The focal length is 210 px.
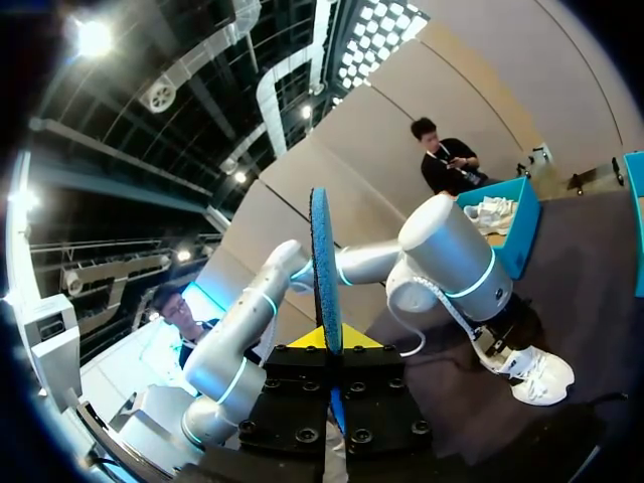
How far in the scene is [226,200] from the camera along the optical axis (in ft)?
19.226

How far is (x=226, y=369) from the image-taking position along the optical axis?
30.3 centimetres

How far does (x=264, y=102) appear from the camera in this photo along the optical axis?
13.240 feet

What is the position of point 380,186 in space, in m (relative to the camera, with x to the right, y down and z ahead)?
(0.418, -0.571, 1.907)

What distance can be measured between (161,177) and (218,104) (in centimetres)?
219.8

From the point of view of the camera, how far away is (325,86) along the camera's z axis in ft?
15.249

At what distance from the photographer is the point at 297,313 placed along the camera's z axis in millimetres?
2032

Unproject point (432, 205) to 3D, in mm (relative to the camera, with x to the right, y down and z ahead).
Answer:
(118, -51, 240)

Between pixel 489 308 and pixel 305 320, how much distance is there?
200.2cm

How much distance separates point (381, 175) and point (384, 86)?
3.078 ft

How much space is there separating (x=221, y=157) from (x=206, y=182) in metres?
0.853

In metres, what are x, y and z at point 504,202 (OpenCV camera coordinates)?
(0.579, -0.154, 0.549)

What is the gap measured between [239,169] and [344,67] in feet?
13.379

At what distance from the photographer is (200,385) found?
0.877 ft

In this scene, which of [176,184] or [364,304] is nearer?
[364,304]

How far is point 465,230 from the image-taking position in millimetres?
224

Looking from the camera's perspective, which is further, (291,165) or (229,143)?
(229,143)

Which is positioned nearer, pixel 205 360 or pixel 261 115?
pixel 205 360

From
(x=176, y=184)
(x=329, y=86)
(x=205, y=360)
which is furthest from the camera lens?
(x=329, y=86)

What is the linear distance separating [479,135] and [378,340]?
84.51 inches

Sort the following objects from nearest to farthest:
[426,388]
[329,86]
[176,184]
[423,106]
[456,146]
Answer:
[426,388] → [456,146] → [423,106] → [176,184] → [329,86]

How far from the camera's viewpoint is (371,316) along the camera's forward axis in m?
1.850

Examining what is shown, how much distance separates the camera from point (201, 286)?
5.821ft
